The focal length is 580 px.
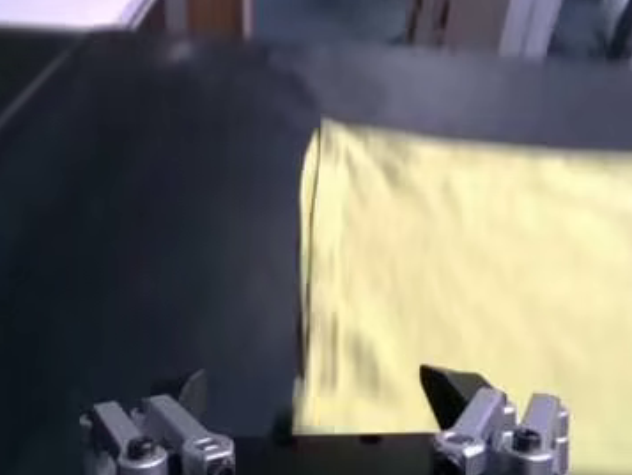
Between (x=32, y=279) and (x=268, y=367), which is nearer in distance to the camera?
(x=268, y=367)

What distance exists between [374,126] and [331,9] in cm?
252.0

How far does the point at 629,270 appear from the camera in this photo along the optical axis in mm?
344

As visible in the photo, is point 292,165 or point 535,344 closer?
point 535,344

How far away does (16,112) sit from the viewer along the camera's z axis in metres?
0.455

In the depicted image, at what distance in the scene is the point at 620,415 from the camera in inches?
10.76

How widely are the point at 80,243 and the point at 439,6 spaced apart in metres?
1.621

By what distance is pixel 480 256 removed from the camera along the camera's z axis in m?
0.351

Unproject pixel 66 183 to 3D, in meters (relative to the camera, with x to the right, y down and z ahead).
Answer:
(-0.171, -0.037, 0.390)

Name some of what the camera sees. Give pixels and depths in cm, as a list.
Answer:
- T-shirt (576, 288): 33.2 cm

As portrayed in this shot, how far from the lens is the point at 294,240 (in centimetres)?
35.8

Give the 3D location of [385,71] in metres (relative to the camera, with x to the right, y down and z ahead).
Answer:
(0.062, -0.150, 0.530)

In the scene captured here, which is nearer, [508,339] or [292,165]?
[508,339]

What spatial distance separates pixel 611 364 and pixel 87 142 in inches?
14.54

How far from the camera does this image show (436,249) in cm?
35.6

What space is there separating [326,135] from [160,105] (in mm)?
142

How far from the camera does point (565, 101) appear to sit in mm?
502

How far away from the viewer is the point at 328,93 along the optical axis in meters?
0.499
